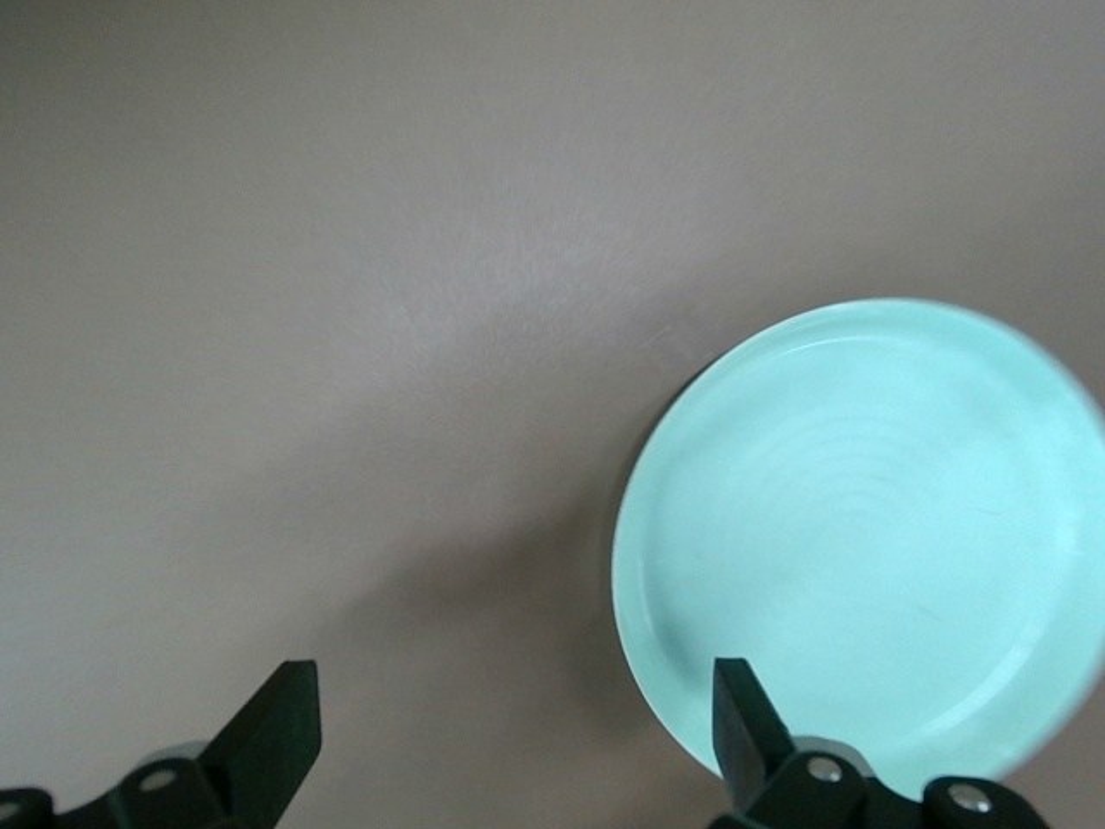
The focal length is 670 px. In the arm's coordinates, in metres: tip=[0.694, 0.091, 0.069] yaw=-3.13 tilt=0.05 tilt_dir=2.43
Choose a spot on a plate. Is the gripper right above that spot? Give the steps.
Plate: at (860, 513)
Spot straight below the gripper: (521, 562)
Gap right in the picture: about 0.126 m
Gap up in the picture: about 0.016 m
Picture right, in the arm's axes = (cos(yaw), sin(yaw)) = (cos(-3.13), sin(-3.13)) = (-1.000, -0.012)
Picture up, in the arm's axes = (-sin(yaw), cos(yaw)) = (0.012, -1.000)
Move = gap right * picture right + gap up * picture up = 0.126 * (-1.000, -0.012) + 0.016 * (0.012, -1.000) = (-0.126, -0.018) m
Target = tip + move = (0.694, 0.091) + (-0.126, -0.018) = (0.568, 0.073) m
Distance to move = sqrt((-0.126)^2 + (-0.018)^2) = 0.127 m
Lined up (within 0.02 m)? 0.127 >= 0.02, so no
